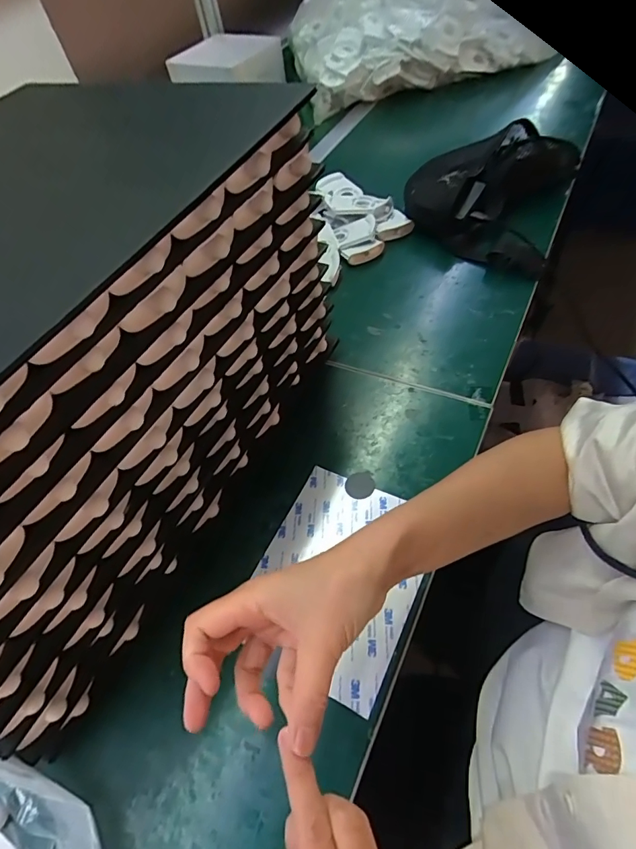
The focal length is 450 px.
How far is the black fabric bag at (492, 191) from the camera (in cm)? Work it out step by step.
Opposite edges: (404, 211), (546, 260)
Physical span ≈ 22.8 cm
Span in the image = √((546 - 404)² + (260 - 211)²) = 150 px
Distance from the camera = focal length · physical span / span in the image = 450 · 22.8 / 150 = 68.4 cm
